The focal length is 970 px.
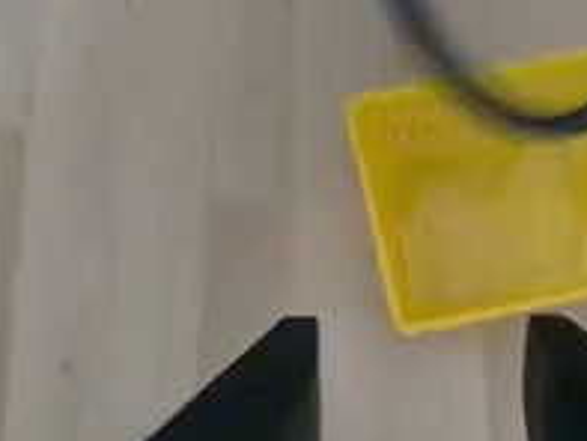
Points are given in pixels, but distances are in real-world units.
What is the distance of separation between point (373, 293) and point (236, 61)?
5.73 inches

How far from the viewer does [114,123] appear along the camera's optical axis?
1.677 feet

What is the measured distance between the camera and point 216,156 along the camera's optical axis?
0.505 m

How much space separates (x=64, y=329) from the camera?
485mm

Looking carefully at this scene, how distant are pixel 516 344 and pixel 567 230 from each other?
0.211 feet

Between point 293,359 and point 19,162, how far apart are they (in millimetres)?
446

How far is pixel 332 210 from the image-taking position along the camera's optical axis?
495mm

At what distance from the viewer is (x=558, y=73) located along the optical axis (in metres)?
0.482

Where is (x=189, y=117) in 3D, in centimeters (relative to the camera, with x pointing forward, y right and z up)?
(51.0, -5.5, 5.5)

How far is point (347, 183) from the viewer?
498 millimetres

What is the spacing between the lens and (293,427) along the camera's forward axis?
0.075 meters

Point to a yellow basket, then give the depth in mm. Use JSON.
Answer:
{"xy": [537, 224], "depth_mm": 489}

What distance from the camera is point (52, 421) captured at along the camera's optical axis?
1.554 ft

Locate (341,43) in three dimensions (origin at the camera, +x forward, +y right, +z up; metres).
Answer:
(0.517, 0.026, 0.096)

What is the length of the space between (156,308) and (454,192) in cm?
16.3
